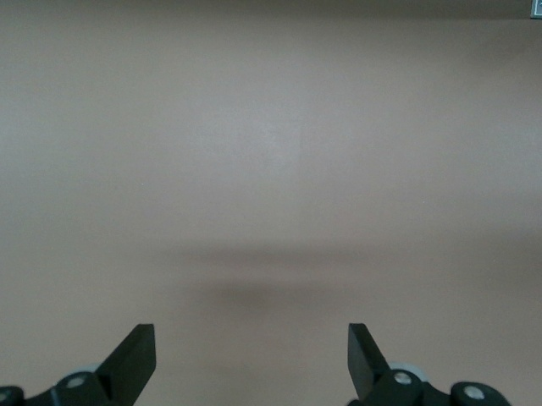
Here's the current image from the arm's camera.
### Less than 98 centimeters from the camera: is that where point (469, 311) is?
yes

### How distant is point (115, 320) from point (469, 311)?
64.4 centimeters

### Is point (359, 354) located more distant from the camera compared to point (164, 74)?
no

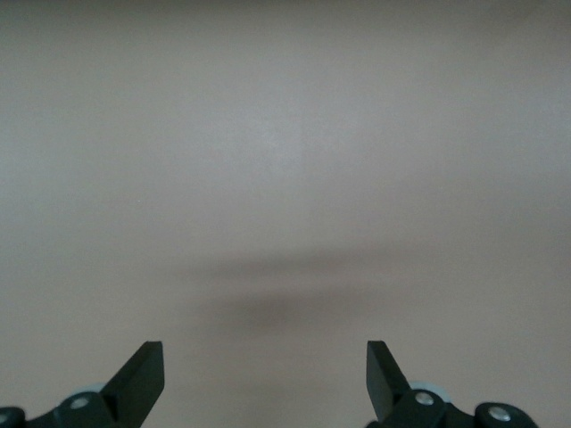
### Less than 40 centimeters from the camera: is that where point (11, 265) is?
no

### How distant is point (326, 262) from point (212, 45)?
39.2 centimeters

